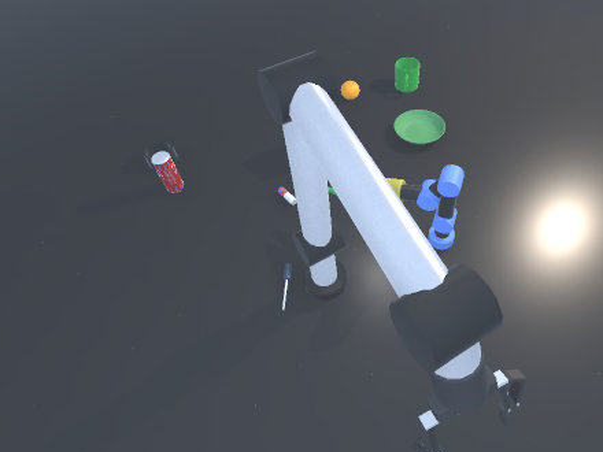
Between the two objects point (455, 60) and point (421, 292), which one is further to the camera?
point (455, 60)

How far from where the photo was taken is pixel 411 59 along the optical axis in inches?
61.29

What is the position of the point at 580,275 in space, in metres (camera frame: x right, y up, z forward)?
(0.708, -0.128, 1.056)

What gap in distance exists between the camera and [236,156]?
1.48 m

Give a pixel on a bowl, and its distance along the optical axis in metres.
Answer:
[420,126], 1.455 metres

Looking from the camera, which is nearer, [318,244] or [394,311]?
[394,311]

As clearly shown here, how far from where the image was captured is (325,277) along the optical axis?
3.519 ft

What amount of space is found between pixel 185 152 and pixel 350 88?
0.61 m

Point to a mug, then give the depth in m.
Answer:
(407, 77), 1.508 m

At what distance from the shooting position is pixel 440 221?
1.07 metres

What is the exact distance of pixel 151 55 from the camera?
1.93 meters

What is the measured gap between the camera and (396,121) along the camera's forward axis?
1.44 metres

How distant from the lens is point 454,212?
42.89 inches

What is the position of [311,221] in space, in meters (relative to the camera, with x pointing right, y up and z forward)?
(0.023, 0.010, 0.885)

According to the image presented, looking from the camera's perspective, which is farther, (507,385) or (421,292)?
(507,385)

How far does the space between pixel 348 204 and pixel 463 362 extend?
0.22m

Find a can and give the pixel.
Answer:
(167, 171)

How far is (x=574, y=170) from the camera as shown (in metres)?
1.26

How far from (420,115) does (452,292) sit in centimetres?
113.7

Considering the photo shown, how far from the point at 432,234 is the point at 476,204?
0.647 ft
